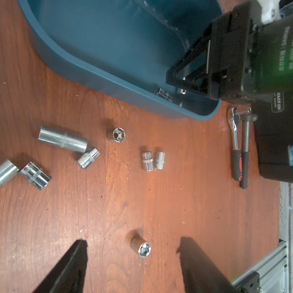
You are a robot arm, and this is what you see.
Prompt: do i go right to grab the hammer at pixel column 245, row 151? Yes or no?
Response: Yes.

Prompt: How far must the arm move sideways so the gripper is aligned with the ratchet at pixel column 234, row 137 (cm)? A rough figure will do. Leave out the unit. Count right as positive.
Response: +22

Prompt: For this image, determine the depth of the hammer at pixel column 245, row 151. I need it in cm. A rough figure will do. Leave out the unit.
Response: 38

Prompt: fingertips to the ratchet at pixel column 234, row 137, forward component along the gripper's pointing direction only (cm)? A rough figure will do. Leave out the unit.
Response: 27

